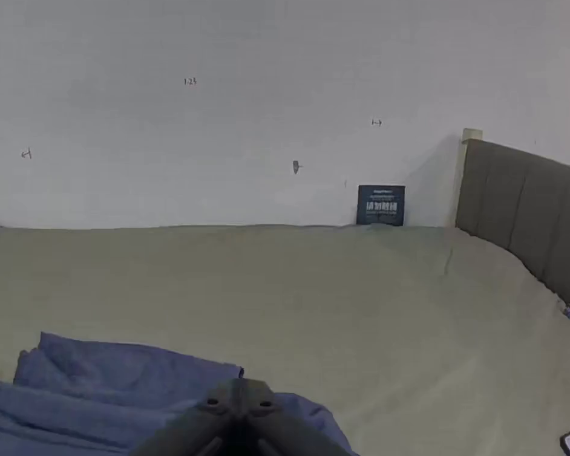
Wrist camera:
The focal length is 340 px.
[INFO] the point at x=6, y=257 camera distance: 0.777 m
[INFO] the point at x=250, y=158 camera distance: 1.098 m
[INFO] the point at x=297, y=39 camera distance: 0.982 m
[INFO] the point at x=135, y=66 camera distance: 0.955 m
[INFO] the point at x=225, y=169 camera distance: 1.101 m
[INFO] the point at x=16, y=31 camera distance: 0.837 m
